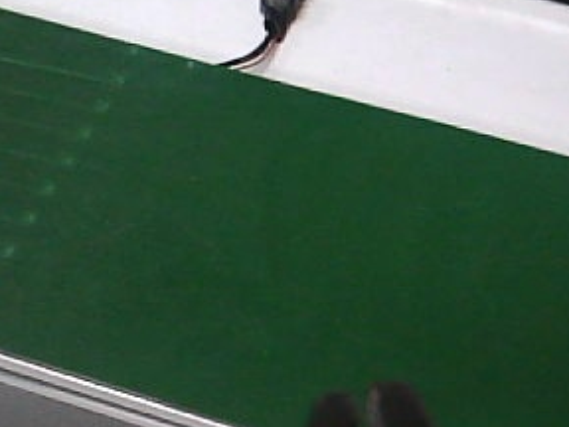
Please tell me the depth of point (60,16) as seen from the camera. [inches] Approx. 20.8 inches.
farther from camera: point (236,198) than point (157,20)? No.
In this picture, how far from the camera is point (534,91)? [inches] Approx. 19.3 inches.
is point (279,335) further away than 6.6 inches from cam Yes.
